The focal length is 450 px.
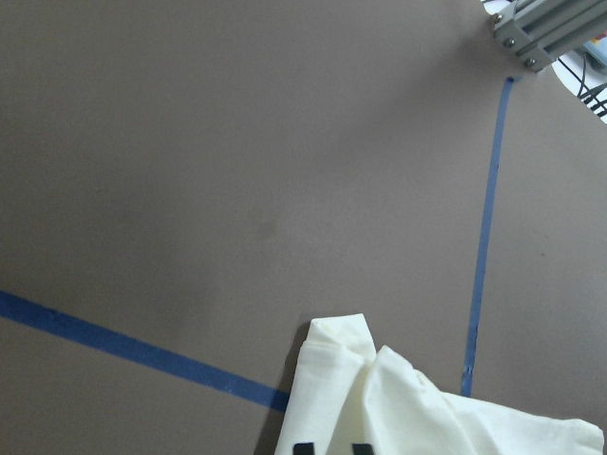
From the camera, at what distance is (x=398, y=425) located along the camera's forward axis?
26.1 centimetres

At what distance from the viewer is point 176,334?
22.2cm

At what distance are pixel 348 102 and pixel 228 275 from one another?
15.6cm

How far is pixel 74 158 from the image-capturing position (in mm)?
219

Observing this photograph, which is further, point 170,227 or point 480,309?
point 480,309

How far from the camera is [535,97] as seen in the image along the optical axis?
448mm

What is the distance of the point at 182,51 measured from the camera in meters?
0.264

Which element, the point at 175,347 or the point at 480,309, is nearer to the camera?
the point at 175,347

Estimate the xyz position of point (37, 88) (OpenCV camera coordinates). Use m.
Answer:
(-0.130, -0.068, 0.218)

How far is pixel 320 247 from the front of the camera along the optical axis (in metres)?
0.277

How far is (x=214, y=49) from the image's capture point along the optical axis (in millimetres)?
274

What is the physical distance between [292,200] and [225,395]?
118 millimetres

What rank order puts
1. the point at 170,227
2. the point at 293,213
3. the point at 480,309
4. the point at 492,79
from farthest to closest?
the point at 492,79, the point at 480,309, the point at 293,213, the point at 170,227

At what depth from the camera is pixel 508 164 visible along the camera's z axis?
0.397 meters

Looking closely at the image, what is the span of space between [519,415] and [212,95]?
1.014ft

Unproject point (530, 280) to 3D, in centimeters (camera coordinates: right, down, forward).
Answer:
(19.1, 4.4, 37.4)

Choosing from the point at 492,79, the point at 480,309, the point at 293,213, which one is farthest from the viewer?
the point at 492,79

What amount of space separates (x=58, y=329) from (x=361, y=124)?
0.229m

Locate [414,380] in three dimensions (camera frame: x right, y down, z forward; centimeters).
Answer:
(6.8, 9.4, 27.1)

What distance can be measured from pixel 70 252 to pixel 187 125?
3.66 inches

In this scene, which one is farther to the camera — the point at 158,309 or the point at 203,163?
the point at 203,163

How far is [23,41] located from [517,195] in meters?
0.375

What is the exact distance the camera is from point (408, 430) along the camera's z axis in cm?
26.2
